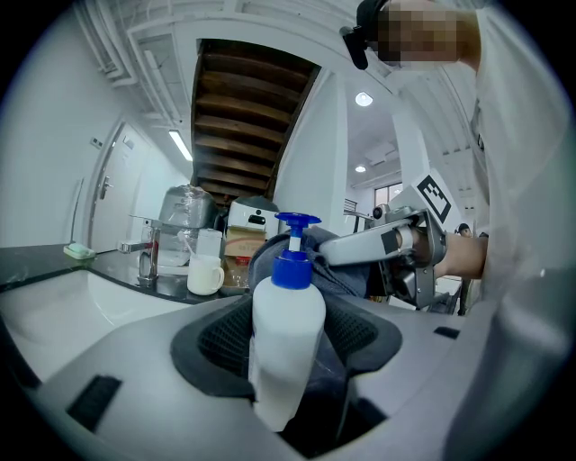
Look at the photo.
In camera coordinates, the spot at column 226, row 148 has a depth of 62.0 in.
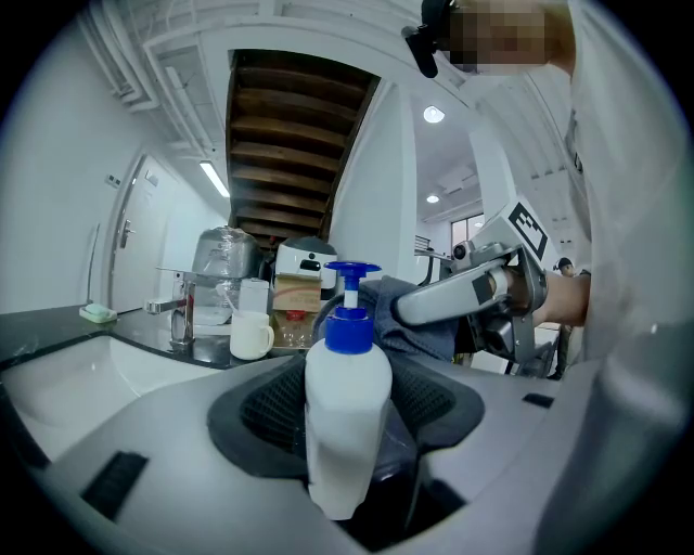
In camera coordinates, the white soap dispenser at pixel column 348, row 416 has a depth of 2.7 in.
